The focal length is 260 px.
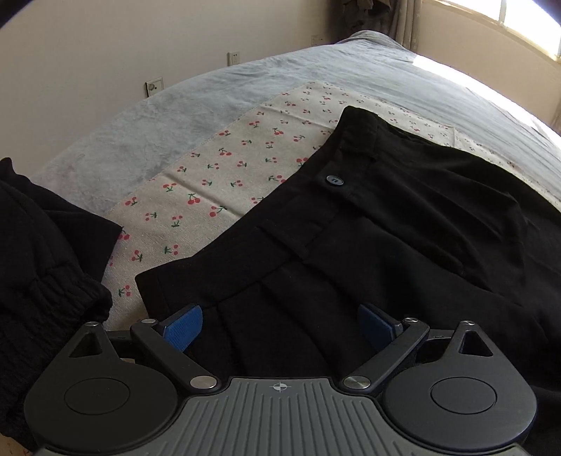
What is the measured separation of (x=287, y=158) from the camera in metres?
0.28

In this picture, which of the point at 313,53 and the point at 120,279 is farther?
the point at 313,53

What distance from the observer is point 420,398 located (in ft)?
0.16

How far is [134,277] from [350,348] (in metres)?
0.17

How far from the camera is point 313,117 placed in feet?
1.11

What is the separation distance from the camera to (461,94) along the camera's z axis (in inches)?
22.09

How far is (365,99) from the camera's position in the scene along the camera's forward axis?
40.5 cm

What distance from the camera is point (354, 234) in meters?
0.20

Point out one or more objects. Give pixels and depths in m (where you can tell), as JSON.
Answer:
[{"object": "cherry-print cloth", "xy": [224, 175], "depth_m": 0.261}, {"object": "ribbed cuff", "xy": [42, 281]}]

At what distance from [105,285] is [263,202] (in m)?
0.16

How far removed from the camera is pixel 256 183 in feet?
0.84

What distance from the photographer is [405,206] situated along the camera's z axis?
22.8cm

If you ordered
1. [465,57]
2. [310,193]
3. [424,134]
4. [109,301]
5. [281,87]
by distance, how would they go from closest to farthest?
1. [109,301]
2. [310,193]
3. [424,134]
4. [281,87]
5. [465,57]

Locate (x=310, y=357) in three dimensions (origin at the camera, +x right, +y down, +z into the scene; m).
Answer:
(0.018, 0.070, 0.148)

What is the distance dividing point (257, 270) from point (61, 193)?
0.895ft

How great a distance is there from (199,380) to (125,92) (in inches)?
45.01

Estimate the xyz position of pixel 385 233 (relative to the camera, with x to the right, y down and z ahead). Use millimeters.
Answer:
(87, -7, 205)

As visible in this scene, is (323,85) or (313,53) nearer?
(323,85)
